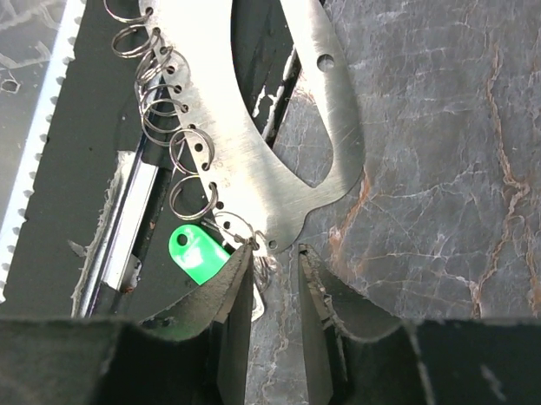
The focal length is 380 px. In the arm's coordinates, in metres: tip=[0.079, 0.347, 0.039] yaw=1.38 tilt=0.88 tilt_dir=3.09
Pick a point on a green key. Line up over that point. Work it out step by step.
Green key: pixel (201, 256)
Spot straight below the gripper: (287, 242)
Offset right in the image ≈ -0.044 m
Offset up in the image ≈ -0.006 m
Image right, in the arm's axes = (cos(yaw), sin(yaw)) = (cos(1.38), sin(1.38)) = (0.190, 0.982)
Image up, in the arm's axes = (-sin(yaw), cos(yaw)) = (-0.982, 0.190)
Move = offset right · image right + offset up · image up = -0.044 · (0.190, 0.982) + (-0.006) · (-0.982, 0.190) = (-0.002, -0.044) m
New position = tip + move = (0.079, 0.347) + (-0.002, -0.044) = (0.077, 0.303) m
Distance to move = √((-0.002)² + (-0.044)²) = 0.044 m
Lined up before moving (within 0.02 m)? 0.044 ≥ 0.02, so no
